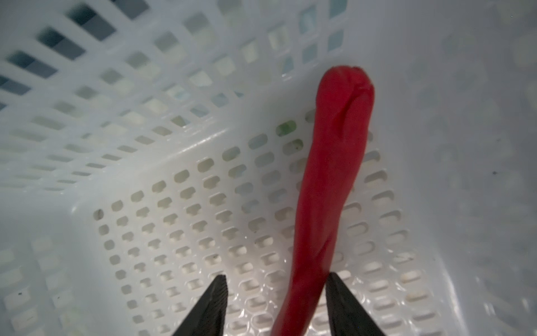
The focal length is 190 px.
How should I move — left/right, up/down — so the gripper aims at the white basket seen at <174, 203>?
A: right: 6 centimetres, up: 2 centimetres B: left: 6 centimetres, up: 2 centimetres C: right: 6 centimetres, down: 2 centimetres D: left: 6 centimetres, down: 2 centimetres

B: left: 6 centimetres, up: 2 centimetres

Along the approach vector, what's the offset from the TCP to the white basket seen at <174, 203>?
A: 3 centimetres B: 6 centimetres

A: 3 centimetres

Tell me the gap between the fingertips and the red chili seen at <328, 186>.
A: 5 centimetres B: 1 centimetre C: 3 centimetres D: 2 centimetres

A: 5 centimetres

